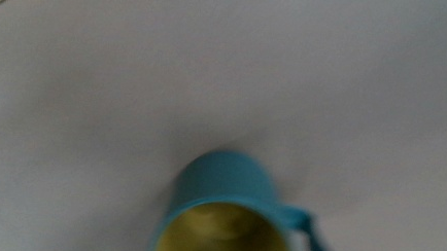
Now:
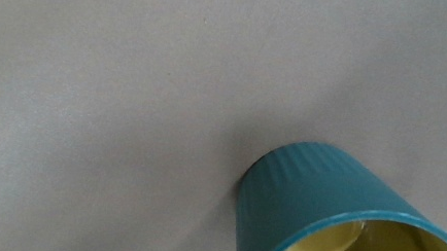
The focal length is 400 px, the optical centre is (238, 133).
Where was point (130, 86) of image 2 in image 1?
[104, 105]
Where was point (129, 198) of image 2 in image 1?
[101, 183]
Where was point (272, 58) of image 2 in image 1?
[204, 90]
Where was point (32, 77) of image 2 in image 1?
[36, 96]
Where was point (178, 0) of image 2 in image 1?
[139, 48]
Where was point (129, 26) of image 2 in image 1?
[105, 64]
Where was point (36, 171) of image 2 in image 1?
[36, 161]
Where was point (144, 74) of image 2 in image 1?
[114, 97]
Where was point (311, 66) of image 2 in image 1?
[232, 97]
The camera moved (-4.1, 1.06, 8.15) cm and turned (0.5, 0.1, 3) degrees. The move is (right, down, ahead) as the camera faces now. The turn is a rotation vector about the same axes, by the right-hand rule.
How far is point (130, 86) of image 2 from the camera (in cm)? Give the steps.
In image 1: (104, 105)
Lens distortion: small
Without the rotation = (104, 105) rotated by (-0.5, -0.1, -3) degrees = (102, 116)
Parallax in y = 116 − 86 = 30 px
Pixels from centre = 116 − 133 = -17 px
Depth = (focal length × move down − pixels from centre × move ahead) ÷ parallax = (400 × 1.06 − (-17) × 8.15) ÷ 30 = (424 − (-138.55)) ÷ 30 = 562.55 ÷ 30 = 18.8 cm
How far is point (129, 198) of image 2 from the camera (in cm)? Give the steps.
In image 1: (101, 183)
Lens distortion: small
Without the rotation = (101, 183) rotated by (-0.5, -0.1, -3) degrees = (103, 194)
Parallax in x = 103 − 129 = -26 px
Pixels from centre = 103 − 238 = -135 px
Depth = (focal length × move right − pixels from centre × move ahead) ÷ parallax = (400 × (-4.1) − (-135) × 8.15) ÷ (-26) = (-1640 − (-1100.25)) ÷ (-26) = -539.75 ÷ (-26) = 20.8 cm
